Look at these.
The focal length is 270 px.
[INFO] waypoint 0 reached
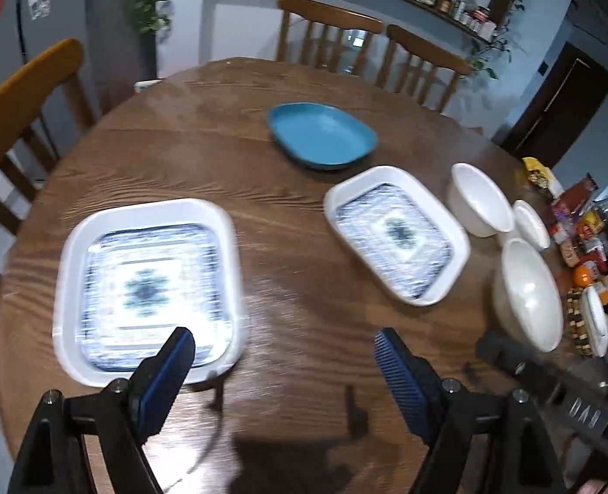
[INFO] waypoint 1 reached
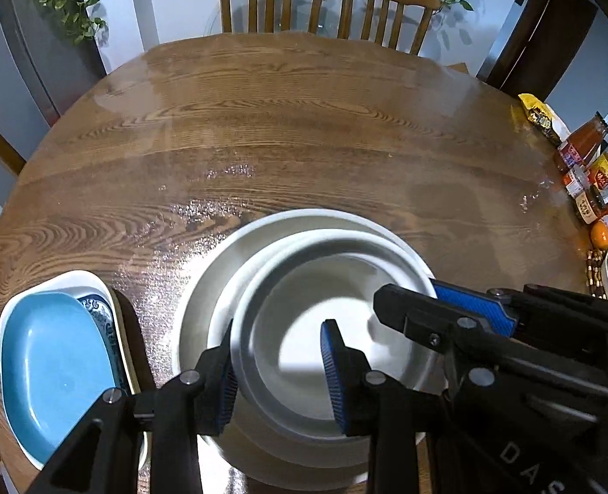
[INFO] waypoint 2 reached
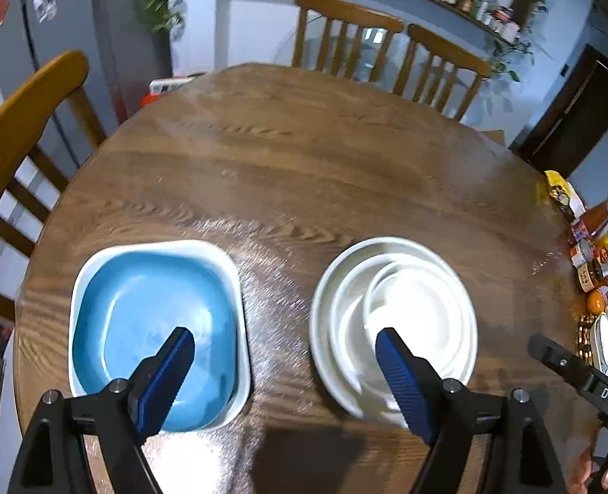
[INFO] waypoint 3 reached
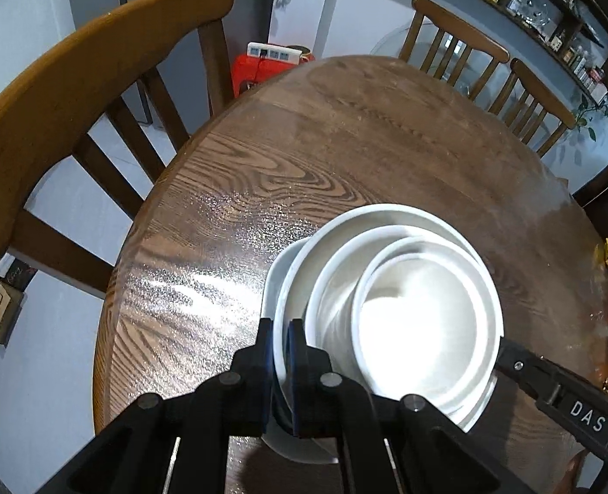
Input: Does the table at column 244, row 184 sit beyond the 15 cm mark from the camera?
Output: Yes
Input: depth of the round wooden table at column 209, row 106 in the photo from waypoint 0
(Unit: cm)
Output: 32.7 cm
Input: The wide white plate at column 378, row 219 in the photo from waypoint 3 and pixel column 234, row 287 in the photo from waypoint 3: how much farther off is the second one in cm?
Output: 4.3 cm
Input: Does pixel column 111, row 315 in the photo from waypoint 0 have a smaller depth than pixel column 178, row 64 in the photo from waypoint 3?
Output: Yes
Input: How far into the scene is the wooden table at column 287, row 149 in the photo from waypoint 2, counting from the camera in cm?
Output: 31.9 cm
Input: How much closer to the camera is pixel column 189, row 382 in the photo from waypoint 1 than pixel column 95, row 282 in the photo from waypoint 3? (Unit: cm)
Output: 11.8 cm
